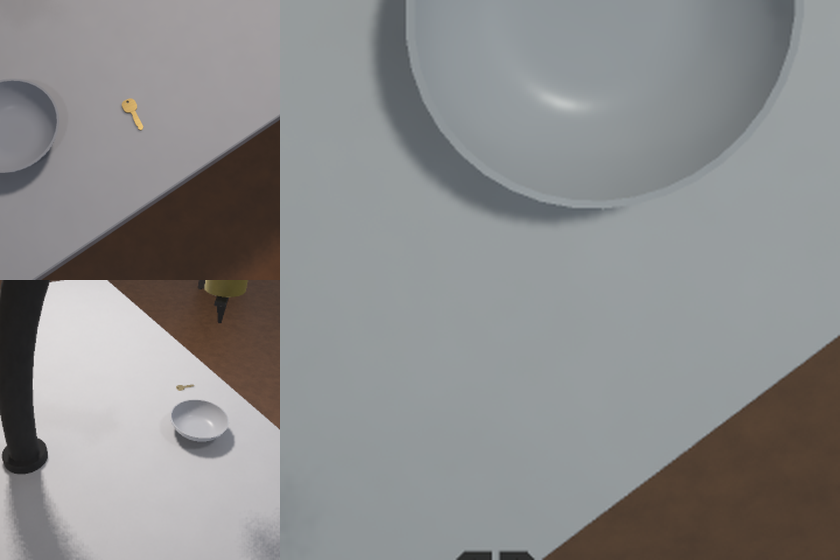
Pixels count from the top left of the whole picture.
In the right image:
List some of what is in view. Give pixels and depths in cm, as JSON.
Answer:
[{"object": "bowl", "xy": [603, 39], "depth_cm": 36.6}]

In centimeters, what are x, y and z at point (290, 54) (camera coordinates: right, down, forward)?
(-10.2, -8.5, 36.5)

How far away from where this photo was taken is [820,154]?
15.64 inches

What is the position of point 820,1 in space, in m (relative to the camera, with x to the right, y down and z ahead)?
(0.095, -0.102, 0.370)

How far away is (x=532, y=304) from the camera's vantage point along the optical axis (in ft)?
1.378

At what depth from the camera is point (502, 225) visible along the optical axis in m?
0.402

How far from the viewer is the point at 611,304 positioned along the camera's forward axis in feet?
1.385

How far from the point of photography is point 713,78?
36.4 centimetres

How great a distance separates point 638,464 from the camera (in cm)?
46.1

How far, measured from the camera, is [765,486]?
141.9 centimetres

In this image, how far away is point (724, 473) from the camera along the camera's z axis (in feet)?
4.607
